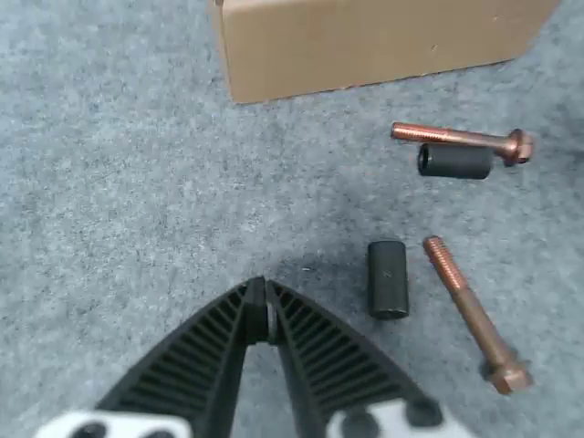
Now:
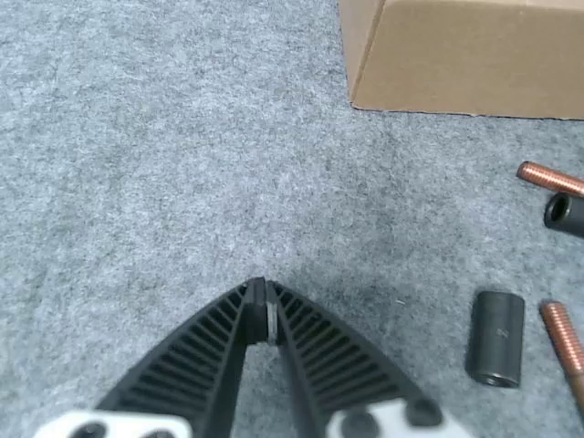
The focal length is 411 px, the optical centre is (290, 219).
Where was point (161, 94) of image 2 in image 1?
[61, 136]
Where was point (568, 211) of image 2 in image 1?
[430, 159]
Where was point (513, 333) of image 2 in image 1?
[396, 272]
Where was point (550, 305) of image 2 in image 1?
[430, 240]
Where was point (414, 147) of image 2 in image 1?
[299, 131]
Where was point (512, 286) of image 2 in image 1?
[399, 232]
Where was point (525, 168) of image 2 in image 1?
[394, 128]
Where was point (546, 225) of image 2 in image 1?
[420, 174]
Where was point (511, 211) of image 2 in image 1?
[390, 168]
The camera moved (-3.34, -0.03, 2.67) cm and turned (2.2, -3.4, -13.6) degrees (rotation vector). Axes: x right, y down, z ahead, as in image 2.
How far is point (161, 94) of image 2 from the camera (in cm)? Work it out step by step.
Match in image 1: (61, 136)
Lens distortion: small
With the camera's turn undone = (61, 136) rotated by (-2.2, 3.4, 13.6) degrees = (116, 108)
Shift in x = 116 − 161 = -45 px
Pixels from centre = 116 − 290 = -174 px
Depth = (focal length × move right − pixels from centre × move ahead) ÷ shift = (411 × (-3.34) − (-174) × 2.67) ÷ (-45) = (-1372.74 − (-464.58)) ÷ (-45) = -908.16 ÷ (-45) = 20.2 cm
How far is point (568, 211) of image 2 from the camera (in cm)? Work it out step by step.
Match in image 1: (430, 159)
Lens distortion: small
With the camera's turn undone = (430, 159) rotated by (-2.2, 3.4, 13.6) degrees = (466, 212)
Shift in x = 466 − 568 = -102 px
Pixels from centre = 466 − 290 = 176 px
Depth = (focal length × move right − pixels from centre × move ahead) ÷ shift = (411 × (-3.34) − 176 × 2.67) ÷ (-102) = (-1372.74 − 469.92) ÷ (-102) = -1842.66 ÷ (-102) = 18.1 cm
